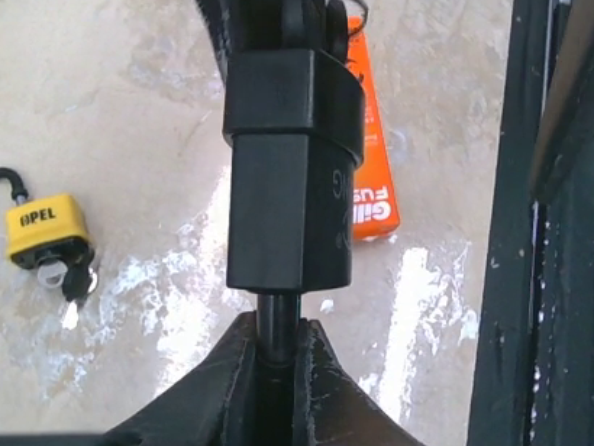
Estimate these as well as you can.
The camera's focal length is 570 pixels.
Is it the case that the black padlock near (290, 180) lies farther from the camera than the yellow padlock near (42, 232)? nope
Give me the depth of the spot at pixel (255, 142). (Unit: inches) 4.4 in
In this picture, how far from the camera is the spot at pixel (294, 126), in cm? 10.9 cm
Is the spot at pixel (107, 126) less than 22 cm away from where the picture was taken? nope
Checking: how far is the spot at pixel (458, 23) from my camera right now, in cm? 48.2 cm
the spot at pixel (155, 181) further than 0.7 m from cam nope
